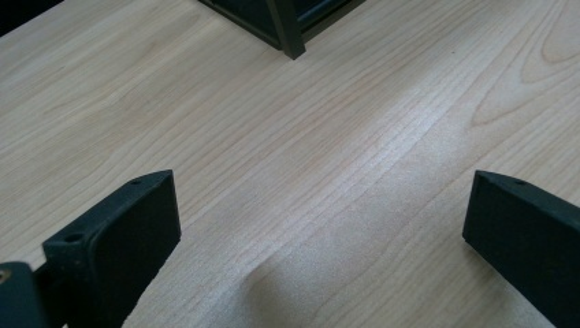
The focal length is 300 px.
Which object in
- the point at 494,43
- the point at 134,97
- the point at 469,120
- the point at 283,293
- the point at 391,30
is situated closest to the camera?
the point at 283,293

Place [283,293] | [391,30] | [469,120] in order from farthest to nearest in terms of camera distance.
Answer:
1. [391,30]
2. [469,120]
3. [283,293]

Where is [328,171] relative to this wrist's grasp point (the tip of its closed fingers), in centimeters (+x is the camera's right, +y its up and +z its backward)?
(0.9, 0.4, -3.3)

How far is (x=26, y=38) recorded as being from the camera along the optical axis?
1.266ft

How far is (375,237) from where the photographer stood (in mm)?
122

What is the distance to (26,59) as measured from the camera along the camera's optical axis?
0.343 metres

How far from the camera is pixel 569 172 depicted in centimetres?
11.5

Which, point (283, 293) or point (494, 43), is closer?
point (283, 293)

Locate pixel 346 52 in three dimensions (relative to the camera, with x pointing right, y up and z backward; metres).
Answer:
(0.037, 0.073, -0.193)

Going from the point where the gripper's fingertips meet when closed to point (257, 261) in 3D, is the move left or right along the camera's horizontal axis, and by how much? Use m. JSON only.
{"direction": "left", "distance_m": 0.024}

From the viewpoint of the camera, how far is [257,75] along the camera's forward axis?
205 mm

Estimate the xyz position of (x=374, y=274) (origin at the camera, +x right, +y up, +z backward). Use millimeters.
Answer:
(32, -42, -114)

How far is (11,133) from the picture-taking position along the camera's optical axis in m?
0.254

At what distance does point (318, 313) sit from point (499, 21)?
188 mm

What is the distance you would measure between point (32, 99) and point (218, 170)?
244 millimetres

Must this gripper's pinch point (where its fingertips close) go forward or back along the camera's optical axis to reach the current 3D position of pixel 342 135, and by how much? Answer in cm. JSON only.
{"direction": "forward", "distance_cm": 4.3}

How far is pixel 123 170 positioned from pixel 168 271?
8.4 centimetres

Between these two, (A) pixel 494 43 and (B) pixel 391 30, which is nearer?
(A) pixel 494 43

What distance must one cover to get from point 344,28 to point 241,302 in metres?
0.185

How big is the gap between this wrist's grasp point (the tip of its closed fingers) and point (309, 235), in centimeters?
2.9

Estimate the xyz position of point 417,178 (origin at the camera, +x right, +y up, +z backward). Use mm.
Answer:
(57, -6, -131)

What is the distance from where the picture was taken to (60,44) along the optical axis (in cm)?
34.3

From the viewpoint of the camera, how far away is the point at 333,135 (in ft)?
0.517

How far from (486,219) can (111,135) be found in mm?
228

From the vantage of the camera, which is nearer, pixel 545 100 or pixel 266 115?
pixel 545 100

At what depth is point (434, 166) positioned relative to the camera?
133mm

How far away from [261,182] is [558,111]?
0.140 m
